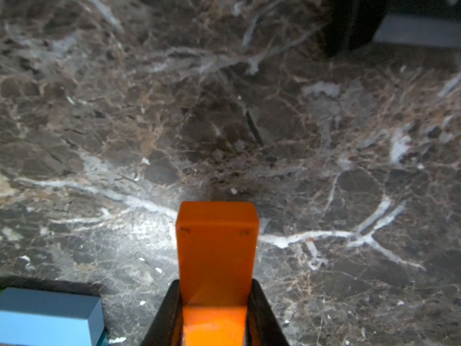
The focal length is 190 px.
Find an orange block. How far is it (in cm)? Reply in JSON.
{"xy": [217, 227], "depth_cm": 6.7}
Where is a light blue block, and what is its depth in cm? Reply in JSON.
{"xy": [31, 317], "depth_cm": 11.4}
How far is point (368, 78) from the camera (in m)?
0.082
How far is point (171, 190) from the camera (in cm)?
10.0
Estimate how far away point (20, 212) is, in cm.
10.6
